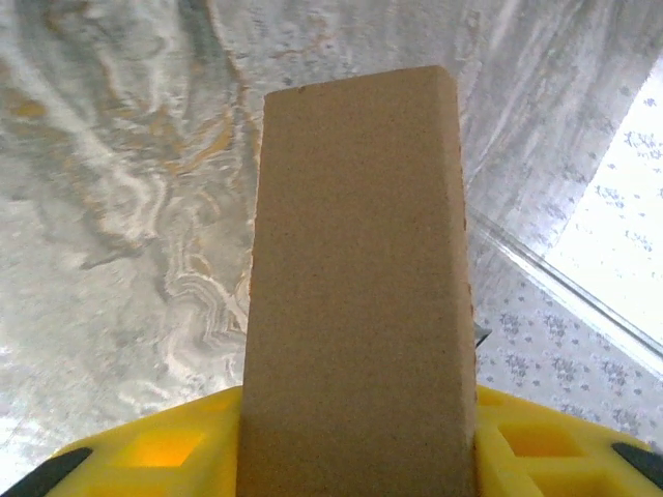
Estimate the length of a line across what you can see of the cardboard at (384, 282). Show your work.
Actual size: about 4.0 cm
Endpoints: (251, 282), (467, 282)
Apparent size = 467 - 251 = 216 px
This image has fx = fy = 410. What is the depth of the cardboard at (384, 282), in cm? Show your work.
Distance from the camera = focal length * actual size / apparent size = 410 * 4.0 / 216 = 7.6 cm
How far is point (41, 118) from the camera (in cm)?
9.1
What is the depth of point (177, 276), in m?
0.153
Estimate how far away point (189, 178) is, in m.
0.128
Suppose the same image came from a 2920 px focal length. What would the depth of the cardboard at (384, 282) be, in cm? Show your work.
Distance from the camera = focal length * actual size / apparent size = 2920 * 4.0 / 216 = 54.1 cm
